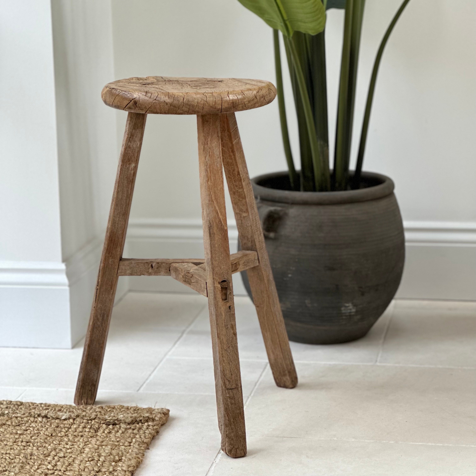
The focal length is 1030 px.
Q1. The stool leg at [221, 288] — real length?
A1. about 0.54m

Q2. The round wooden stool seat — real length?
A2. about 0.27m

Q3. How much is the width of the dark ceramic plant pot?
A3. about 0.32m

